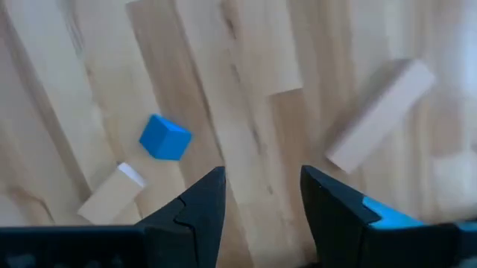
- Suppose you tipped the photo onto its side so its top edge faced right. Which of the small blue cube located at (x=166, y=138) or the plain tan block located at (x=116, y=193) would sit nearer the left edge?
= the plain tan block
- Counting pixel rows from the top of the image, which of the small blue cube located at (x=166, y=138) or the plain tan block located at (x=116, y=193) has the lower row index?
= the small blue cube
